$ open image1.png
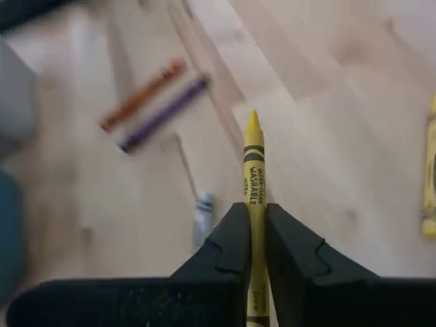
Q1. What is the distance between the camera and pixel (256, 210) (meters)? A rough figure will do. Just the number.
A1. 0.10

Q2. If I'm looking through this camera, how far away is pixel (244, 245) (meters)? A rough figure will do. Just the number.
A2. 0.07

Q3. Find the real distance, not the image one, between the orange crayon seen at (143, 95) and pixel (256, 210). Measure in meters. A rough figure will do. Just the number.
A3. 0.19

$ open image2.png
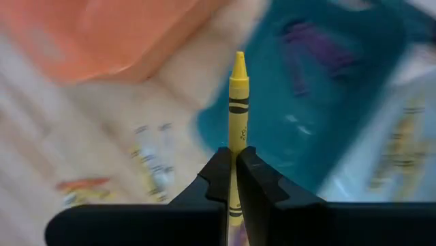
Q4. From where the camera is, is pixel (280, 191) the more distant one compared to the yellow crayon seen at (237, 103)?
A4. No.

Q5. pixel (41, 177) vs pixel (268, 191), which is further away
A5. pixel (41, 177)

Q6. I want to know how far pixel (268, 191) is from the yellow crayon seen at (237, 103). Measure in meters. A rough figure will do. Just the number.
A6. 0.04

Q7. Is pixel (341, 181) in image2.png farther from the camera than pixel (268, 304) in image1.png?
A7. Yes.

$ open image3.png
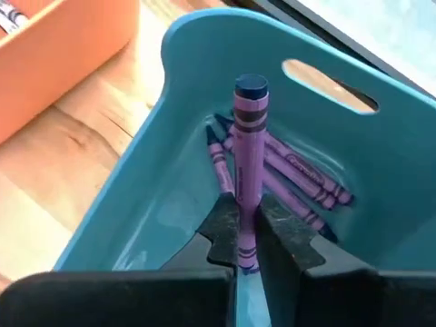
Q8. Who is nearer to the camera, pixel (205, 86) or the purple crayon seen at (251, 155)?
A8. purple crayon seen at (251, 155)

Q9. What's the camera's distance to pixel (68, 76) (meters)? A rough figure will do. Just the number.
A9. 0.17

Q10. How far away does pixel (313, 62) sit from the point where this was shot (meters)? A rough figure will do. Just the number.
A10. 0.13

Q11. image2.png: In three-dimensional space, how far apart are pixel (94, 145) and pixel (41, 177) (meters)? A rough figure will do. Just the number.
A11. 0.12

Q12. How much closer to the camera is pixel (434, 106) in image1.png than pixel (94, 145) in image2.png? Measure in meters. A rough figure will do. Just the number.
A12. 0.17

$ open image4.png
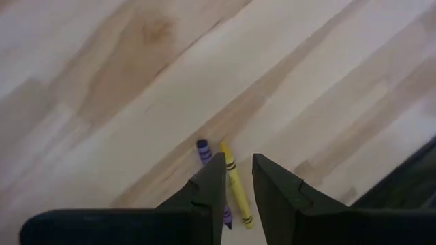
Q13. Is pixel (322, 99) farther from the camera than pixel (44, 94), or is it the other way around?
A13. pixel (322, 99)

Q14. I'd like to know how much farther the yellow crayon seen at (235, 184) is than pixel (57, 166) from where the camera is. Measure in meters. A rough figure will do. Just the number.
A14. 0.04

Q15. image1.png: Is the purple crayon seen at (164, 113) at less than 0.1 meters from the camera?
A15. No.

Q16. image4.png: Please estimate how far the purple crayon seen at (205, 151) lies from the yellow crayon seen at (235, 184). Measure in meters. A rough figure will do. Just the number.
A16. 0.04

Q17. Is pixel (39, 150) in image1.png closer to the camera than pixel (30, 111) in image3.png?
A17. No.

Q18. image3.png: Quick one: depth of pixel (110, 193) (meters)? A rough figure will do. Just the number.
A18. 0.14

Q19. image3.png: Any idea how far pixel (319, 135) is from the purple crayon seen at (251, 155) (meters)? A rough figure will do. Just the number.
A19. 0.10

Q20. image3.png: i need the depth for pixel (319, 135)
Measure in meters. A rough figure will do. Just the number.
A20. 0.17

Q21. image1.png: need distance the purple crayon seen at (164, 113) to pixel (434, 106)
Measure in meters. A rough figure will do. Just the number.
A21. 0.18

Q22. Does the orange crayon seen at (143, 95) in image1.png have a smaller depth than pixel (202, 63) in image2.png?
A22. Yes.

